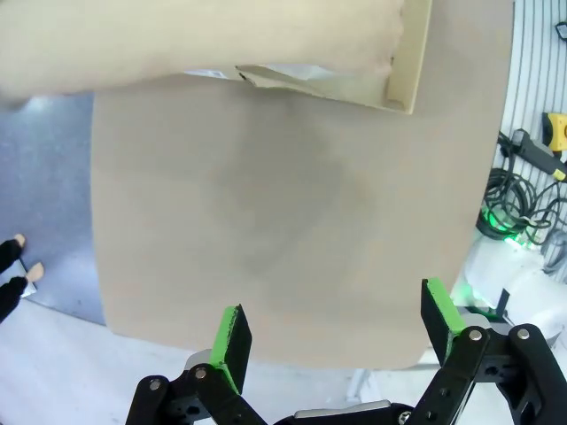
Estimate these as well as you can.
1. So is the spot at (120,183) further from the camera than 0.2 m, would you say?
Yes.
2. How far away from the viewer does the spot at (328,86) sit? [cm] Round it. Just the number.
39
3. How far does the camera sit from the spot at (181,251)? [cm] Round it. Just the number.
46
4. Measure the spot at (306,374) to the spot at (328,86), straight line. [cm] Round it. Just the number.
175
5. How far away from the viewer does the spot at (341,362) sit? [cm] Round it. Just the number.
54
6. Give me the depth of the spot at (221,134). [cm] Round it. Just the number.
41
